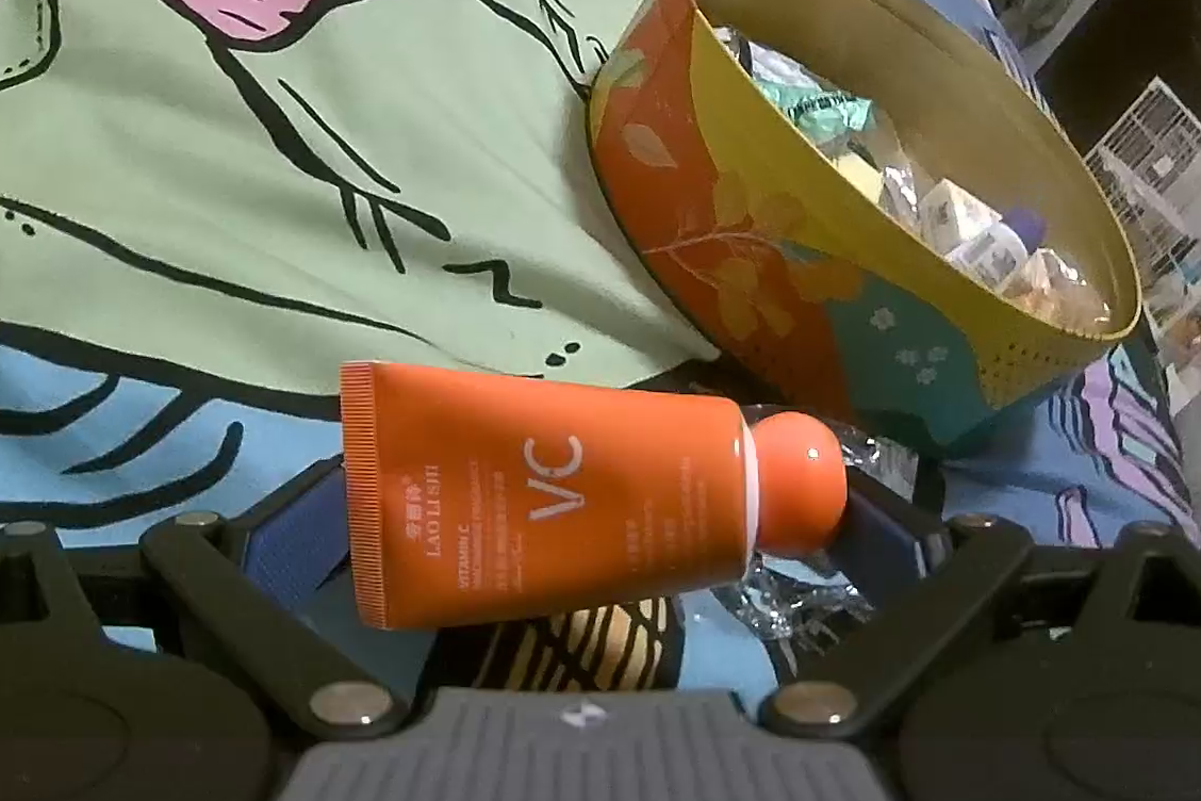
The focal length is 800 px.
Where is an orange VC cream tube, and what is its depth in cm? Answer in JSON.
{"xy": [550, 489], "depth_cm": 11.7}
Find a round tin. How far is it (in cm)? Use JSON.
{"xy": [766, 264], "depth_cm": 25.5}
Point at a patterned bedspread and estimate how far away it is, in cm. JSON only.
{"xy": [92, 159], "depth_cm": 20.0}
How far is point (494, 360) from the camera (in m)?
0.228
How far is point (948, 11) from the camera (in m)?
0.719
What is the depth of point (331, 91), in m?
0.258
